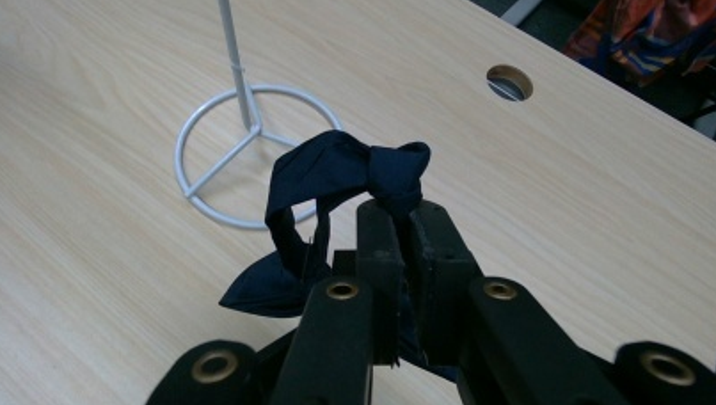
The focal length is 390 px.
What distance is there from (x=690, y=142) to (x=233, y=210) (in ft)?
1.458

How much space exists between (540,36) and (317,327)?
1.589m

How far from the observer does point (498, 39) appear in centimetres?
41.9

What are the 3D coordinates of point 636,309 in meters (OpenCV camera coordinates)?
(0.218, 0.084, 0.296)

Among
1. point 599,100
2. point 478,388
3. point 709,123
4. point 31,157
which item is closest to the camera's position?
point 478,388

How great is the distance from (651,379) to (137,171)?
0.326 m

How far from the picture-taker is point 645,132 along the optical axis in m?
0.383

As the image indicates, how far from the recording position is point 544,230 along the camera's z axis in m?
0.318

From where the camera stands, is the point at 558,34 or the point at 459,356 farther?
the point at 558,34

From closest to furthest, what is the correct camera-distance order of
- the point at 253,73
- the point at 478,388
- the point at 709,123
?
1. the point at 478,388
2. the point at 253,73
3. the point at 709,123

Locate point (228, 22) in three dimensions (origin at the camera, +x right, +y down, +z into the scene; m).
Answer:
(-0.071, -0.098, 0.211)

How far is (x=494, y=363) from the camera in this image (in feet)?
0.198

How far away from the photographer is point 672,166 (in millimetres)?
367

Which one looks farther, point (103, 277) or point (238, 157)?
point (238, 157)

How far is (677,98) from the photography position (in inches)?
50.80

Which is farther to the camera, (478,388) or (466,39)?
(466,39)

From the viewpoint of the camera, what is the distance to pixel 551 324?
2.45 inches

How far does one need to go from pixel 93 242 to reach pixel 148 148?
0.083 m

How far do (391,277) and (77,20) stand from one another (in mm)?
429

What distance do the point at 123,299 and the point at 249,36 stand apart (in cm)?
26.1

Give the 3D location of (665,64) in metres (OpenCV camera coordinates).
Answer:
(0.587, -0.263, 0.725)

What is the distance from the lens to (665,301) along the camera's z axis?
0.991 ft

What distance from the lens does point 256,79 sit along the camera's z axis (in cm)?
35.3
